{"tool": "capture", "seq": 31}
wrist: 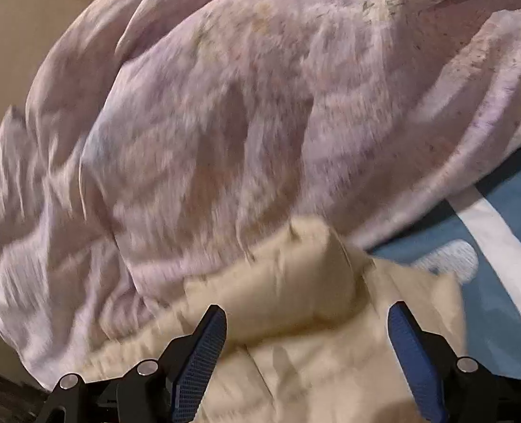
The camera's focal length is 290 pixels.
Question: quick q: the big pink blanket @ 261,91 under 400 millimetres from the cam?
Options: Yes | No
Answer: Yes

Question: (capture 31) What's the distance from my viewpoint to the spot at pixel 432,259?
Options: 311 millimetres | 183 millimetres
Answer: 183 millimetres

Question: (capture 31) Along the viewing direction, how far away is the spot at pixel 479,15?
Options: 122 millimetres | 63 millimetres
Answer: 122 millimetres

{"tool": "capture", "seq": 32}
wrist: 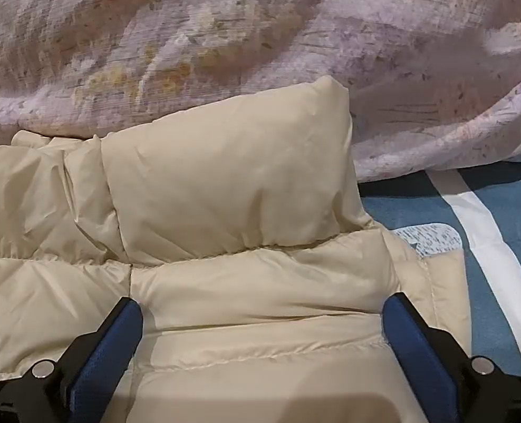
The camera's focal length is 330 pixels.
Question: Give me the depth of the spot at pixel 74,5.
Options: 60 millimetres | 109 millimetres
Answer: 109 millimetres

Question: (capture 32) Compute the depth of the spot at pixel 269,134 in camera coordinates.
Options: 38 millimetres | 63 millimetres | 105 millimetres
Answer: 105 millimetres

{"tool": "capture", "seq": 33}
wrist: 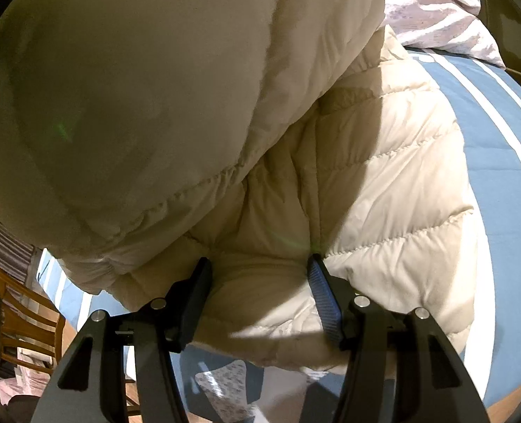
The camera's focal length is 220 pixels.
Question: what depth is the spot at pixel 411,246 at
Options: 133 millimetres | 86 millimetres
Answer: 86 millimetres

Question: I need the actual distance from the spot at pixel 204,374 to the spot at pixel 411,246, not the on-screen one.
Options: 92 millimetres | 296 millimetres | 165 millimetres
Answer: 165 millimetres

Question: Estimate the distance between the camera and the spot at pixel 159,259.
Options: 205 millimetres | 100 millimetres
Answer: 100 millimetres

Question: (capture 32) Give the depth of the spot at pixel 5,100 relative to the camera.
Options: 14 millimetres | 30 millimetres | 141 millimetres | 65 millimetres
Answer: 141 millimetres

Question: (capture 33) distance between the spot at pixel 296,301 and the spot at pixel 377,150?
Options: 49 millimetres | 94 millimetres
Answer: 94 millimetres

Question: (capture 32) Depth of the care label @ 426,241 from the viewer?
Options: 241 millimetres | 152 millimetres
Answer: 152 millimetres

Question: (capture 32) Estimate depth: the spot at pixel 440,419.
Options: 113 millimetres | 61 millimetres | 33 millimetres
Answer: 61 millimetres

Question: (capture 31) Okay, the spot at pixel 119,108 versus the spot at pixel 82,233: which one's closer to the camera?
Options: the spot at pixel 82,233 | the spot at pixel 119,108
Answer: the spot at pixel 119,108

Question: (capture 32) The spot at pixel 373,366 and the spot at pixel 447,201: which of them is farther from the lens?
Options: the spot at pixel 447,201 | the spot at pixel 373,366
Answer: the spot at pixel 447,201

